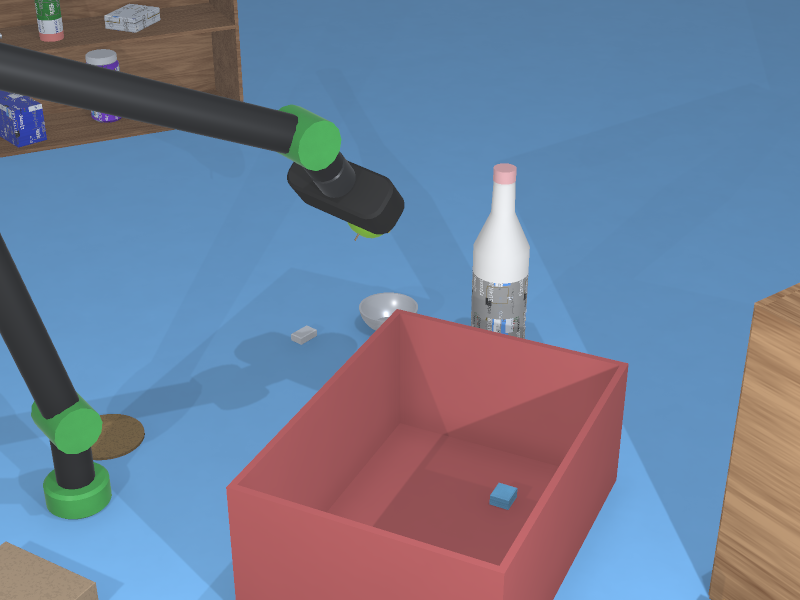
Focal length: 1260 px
Check: the bottle at pixel column 501, row 263 nearer than 1 m to camera?
Options: Yes | No
Answer: No
Could you estimate how far the spot at pixel column 5, row 369 is from the camera?
Options: 1.8 m | 0.2 m | 0.4 m | 0.8 m
Answer: 1.8 m
Depth to the bowl at pixel column 384, row 306, please.
Options: 1.9 m | 6.3 m | 3.4 m
Answer: 1.9 m
Which is nearer to us in this shot, the spot at pixel column 185, row 207 or the block at pixel column 503, row 496?
Options: the spot at pixel column 185, row 207 | the block at pixel column 503, row 496
Answer: the block at pixel column 503, row 496
